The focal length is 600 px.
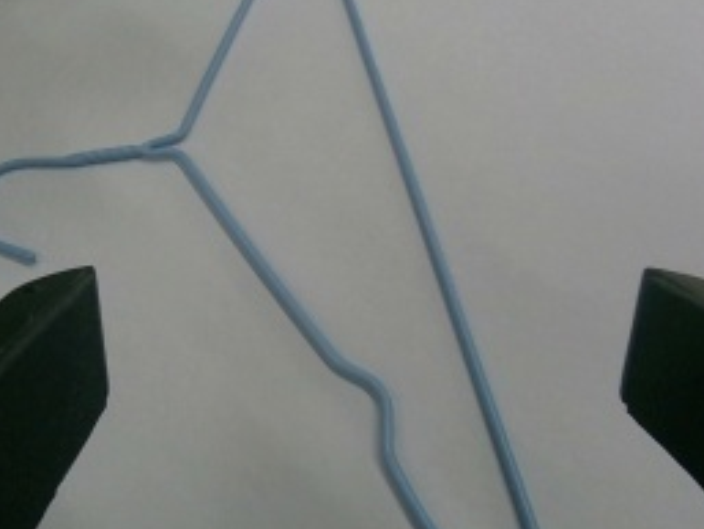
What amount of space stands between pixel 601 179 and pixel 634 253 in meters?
0.039

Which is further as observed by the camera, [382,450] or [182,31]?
[182,31]

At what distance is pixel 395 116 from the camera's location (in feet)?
0.935

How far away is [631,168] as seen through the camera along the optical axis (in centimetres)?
27.0

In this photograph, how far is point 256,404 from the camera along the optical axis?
0.208m

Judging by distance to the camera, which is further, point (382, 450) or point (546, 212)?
point (546, 212)

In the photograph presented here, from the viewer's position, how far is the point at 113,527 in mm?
185

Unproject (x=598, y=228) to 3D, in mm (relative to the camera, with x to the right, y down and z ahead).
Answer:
(100, -15, 252)

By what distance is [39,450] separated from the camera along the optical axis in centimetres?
7.2

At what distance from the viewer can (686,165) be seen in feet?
0.893

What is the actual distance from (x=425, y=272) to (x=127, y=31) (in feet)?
0.701

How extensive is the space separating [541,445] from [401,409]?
4.7cm

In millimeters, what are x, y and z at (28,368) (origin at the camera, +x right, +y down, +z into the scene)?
(-40, 13, 70)

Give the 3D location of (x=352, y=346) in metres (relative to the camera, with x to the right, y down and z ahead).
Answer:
(0.000, 0.031, 0.221)

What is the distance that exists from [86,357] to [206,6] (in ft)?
0.958

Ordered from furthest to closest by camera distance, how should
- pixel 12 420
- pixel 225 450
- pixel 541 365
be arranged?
pixel 541 365 → pixel 225 450 → pixel 12 420

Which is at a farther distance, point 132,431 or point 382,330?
point 382,330

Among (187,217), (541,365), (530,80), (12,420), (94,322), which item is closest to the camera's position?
(12,420)

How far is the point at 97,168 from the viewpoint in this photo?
0.264 meters

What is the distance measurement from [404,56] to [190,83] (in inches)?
4.32

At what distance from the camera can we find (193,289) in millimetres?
232

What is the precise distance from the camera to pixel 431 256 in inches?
9.58

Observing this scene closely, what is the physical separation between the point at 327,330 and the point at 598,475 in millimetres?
103
